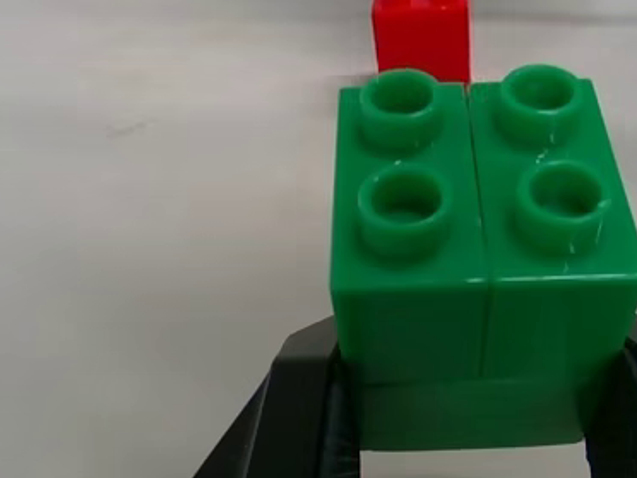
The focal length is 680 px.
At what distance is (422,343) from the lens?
7.6 centimetres

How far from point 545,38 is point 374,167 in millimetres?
216

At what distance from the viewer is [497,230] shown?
7.3 cm

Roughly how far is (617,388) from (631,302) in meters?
0.01

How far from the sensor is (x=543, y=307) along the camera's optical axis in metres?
0.07

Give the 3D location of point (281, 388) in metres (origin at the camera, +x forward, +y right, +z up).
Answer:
(0.076, -0.004, -0.017)

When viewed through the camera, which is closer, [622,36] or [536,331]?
[536,331]

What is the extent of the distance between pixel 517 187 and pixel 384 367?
26mm

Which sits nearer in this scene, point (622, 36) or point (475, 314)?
point (475, 314)

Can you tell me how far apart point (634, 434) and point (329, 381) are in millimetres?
35

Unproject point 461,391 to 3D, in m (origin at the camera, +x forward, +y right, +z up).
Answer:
(0.081, 0.018, -0.019)

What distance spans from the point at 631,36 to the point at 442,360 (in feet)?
0.77

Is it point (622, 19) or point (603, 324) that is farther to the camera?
point (622, 19)

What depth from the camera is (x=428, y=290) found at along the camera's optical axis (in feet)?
0.23

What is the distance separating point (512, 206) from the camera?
0.245 feet

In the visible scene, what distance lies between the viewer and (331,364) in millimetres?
80

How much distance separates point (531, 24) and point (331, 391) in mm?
244

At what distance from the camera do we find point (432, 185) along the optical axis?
75 mm

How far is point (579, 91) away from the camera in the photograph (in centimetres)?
8.2

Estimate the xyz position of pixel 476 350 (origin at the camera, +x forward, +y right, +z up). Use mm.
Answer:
(76, 18, -13)

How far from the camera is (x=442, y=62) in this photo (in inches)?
8.80
